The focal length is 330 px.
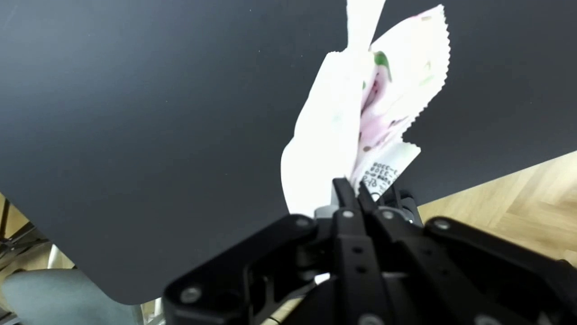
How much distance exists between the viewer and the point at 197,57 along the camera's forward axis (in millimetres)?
461

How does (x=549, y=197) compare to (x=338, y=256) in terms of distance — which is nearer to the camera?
(x=338, y=256)

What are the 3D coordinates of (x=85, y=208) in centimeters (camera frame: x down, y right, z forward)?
(8.0, -36.7, 59.5)

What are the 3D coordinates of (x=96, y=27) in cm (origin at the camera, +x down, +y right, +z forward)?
(-18.5, -26.2, 44.7)

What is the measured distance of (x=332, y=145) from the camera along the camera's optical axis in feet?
0.531

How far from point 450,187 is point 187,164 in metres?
0.433

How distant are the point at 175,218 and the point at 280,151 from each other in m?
0.237

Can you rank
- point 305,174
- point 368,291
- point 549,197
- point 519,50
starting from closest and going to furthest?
point 368,291
point 305,174
point 519,50
point 549,197

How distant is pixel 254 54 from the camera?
0.455 m

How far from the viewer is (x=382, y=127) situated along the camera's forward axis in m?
0.167

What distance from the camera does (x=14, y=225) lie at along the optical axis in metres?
1.203

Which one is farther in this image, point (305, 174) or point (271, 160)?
point (271, 160)

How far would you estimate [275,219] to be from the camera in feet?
1.938

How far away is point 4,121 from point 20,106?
0.044 meters

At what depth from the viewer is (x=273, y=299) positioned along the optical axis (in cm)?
11.0

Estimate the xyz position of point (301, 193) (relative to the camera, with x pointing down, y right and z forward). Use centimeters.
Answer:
(1.5, 0.6, 17.0)

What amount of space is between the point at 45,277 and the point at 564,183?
6.868 ft

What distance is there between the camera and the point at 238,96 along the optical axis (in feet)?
1.589

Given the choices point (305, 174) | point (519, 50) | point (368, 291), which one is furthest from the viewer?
point (519, 50)

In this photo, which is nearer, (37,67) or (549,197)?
(37,67)

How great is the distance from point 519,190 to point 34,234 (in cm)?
199.0

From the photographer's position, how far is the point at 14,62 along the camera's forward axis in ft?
1.557

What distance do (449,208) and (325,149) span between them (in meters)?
1.493
